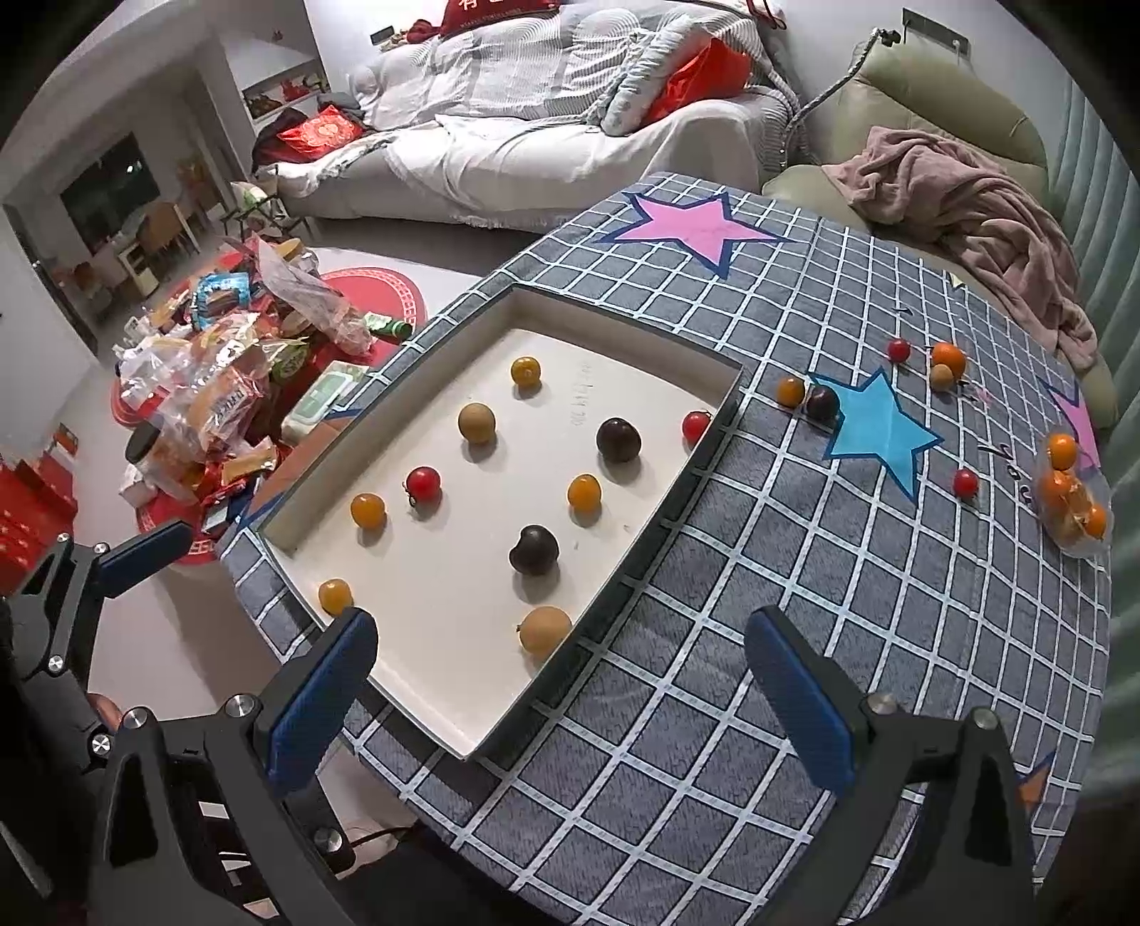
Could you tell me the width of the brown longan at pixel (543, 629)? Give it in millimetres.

28 millimetres

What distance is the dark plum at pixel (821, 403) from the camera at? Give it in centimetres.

27.1 centimetres

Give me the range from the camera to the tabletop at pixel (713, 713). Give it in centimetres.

19.7 centimetres

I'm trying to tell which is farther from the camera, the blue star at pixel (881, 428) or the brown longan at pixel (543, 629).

the blue star

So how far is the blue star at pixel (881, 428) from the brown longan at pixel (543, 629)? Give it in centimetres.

28.8 centimetres

